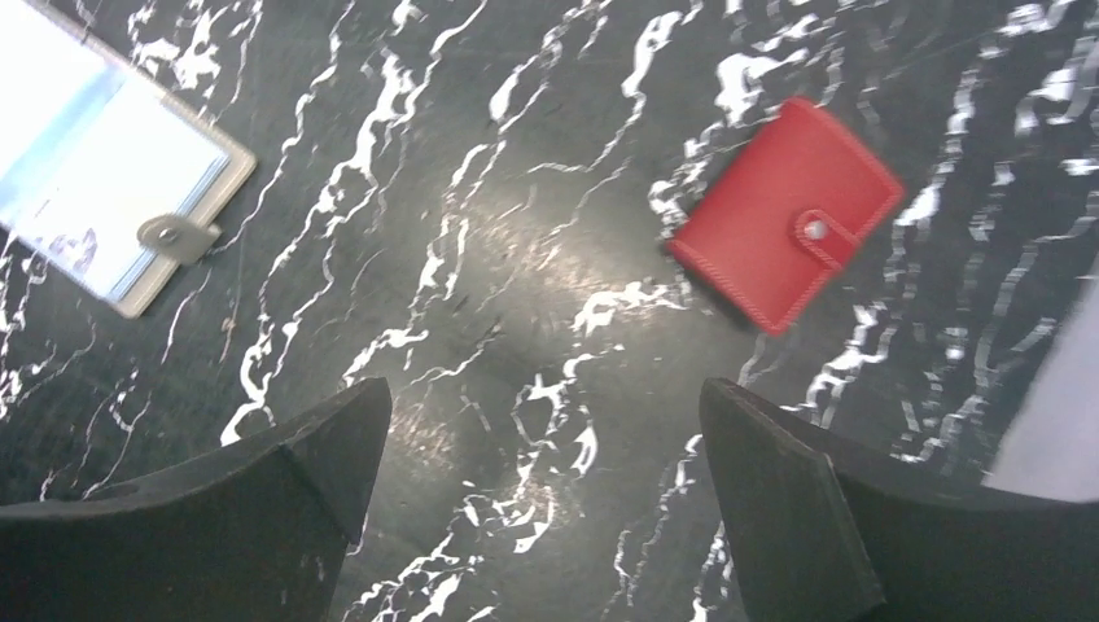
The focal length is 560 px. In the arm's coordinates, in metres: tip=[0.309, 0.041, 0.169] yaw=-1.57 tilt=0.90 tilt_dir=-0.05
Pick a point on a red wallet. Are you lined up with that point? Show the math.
Red wallet: at (784, 219)
Going straight down, the gripper lands at: (527, 360)
Gap right in the image ≈ 0.130 m
Gap up in the image ≈ 0.072 m
Image right, in the arm's axes = (cos(yaw), sin(yaw)) = (cos(-1.57), sin(-1.57)) = (0.001, -1.000)
Image up, in the arm's axes = (-sin(yaw), cos(yaw)) = (1.000, 0.001)
Move = gap right * image right + gap up * image up = 0.130 * (0.001, -1.000) + 0.072 * (1.000, 0.001) = (0.072, -0.130) m
Goal = tip + move = (0.309, 0.041) + (0.072, -0.130) = (0.381, -0.089) m
Length of the move = sqrt(0.072^2 + (-0.130)^2) = 0.149 m
Lined up (within 0.02 m)? 0.149 >= 0.02, so no
